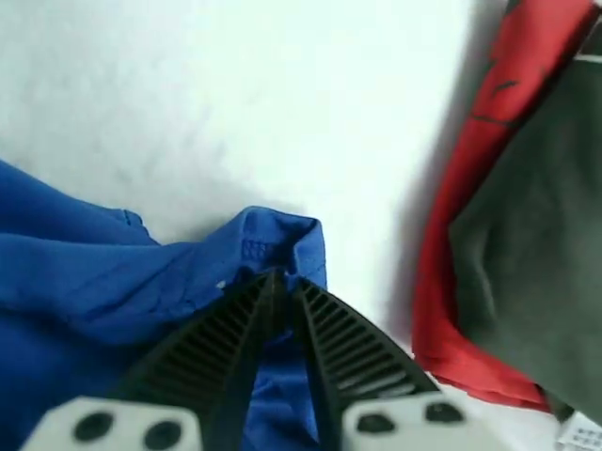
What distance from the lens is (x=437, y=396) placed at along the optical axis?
8.2 centimetres

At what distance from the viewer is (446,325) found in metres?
0.128

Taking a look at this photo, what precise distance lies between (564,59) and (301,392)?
137 millimetres

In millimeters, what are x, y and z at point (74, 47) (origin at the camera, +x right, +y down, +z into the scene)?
(-66, -52, 128)

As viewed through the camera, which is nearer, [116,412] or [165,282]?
[116,412]

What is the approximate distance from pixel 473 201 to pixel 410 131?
1.31 inches

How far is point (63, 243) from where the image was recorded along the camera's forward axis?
11.2cm

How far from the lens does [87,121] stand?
0.128 meters

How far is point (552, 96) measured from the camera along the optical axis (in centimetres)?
13.5

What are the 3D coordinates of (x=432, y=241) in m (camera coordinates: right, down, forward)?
(0.044, 0.007, 0.139)

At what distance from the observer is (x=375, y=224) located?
0.146 m

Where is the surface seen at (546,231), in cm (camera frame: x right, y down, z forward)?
(7.1, 0.3, 12.1)

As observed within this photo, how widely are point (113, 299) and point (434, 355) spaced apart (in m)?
0.093

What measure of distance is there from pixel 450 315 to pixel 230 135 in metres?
0.088

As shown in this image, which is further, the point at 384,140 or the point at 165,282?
the point at 384,140

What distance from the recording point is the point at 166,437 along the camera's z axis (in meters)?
0.073

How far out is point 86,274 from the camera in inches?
4.44

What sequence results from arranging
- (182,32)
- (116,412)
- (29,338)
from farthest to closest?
1. (182,32)
2. (29,338)
3. (116,412)

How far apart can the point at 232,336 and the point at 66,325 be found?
48 mm

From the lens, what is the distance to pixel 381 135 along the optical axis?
0.147 m

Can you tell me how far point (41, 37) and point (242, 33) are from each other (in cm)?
5.9

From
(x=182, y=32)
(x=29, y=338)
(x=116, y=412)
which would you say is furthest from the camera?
(x=182, y=32)
